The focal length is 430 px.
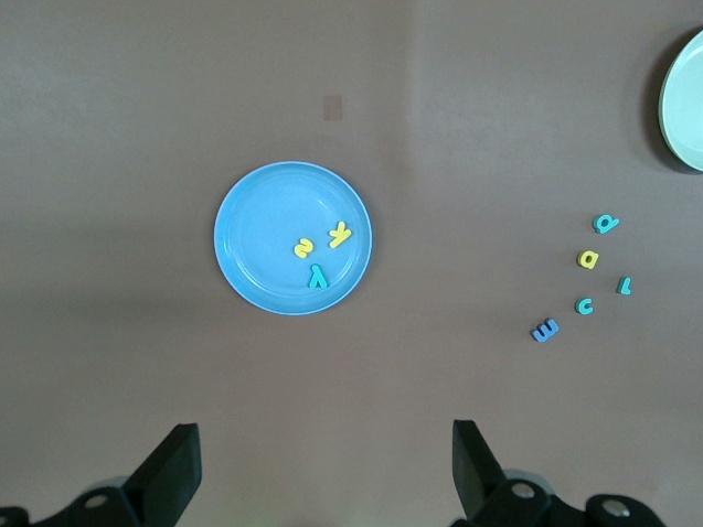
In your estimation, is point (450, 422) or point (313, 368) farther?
point (450, 422)

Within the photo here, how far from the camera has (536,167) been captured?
1.906ft

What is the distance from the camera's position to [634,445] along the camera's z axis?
702 mm

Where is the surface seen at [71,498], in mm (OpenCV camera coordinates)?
(-406, 342, 615)

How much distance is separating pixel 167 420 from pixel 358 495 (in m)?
0.31

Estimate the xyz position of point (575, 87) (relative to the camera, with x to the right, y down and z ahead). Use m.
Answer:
(0.297, -0.234, 0.563)

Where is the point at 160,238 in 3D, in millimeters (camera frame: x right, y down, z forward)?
(-245, -32, 550)

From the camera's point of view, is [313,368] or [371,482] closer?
[313,368]

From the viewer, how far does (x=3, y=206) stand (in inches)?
20.56

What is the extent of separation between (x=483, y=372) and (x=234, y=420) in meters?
0.38

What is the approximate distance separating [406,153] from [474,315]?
0.25 m

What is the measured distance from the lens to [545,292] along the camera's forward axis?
624mm

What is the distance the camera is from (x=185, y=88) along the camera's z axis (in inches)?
20.25

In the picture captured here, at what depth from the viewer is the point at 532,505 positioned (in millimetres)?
97

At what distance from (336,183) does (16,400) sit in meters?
0.52

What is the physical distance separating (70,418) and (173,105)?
0.45 meters

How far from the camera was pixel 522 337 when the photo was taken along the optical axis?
63.6 cm

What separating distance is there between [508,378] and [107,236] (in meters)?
0.60

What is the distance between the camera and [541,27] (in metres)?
0.54

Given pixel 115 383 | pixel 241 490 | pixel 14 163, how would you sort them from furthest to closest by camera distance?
1. pixel 241 490
2. pixel 115 383
3. pixel 14 163

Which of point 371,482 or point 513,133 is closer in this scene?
point 513,133

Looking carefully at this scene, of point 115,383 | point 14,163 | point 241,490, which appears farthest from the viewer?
point 241,490

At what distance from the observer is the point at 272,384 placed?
2.000 feet
